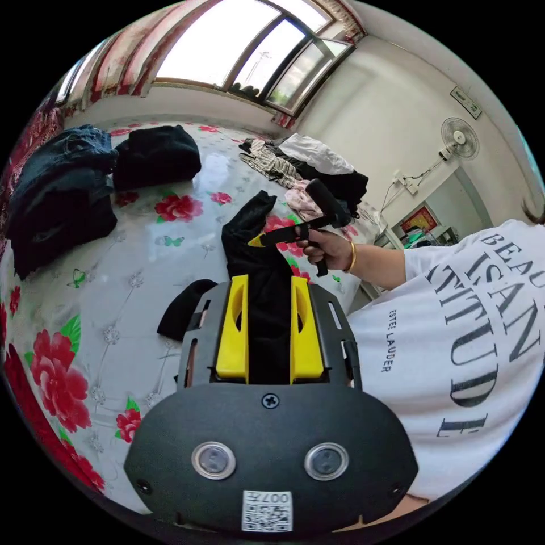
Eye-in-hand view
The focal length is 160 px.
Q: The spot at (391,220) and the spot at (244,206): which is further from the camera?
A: The spot at (391,220).
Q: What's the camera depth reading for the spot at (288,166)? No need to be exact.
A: About 944 millimetres.
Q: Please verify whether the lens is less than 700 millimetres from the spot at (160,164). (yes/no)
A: Yes.
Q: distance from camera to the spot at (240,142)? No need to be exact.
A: About 1132 millimetres.
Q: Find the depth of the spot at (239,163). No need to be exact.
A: About 837 millimetres.
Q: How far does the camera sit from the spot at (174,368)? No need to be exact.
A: About 241 millimetres.
